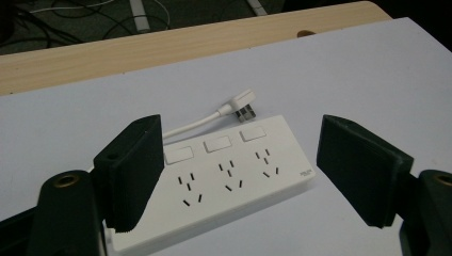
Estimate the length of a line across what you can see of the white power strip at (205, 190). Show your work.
Physical span ~ 9.4 cm
Endpoints: (186, 141), (219, 224)
Span in pixels = sqrt((219 - 186)**2 + (224 - 141)**2) = 89 px
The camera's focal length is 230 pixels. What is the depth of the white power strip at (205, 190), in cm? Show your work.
Depth = focal length * physical span / span in pixels = 230 * 9.4 / 89 = 24.3 cm
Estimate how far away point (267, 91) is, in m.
0.336
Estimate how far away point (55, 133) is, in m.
0.263
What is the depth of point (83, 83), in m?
0.302
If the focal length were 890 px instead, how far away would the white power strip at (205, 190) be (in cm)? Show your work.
Depth = focal length * physical span / span in pixels = 890 * 9.4 / 89 = 94.0 cm
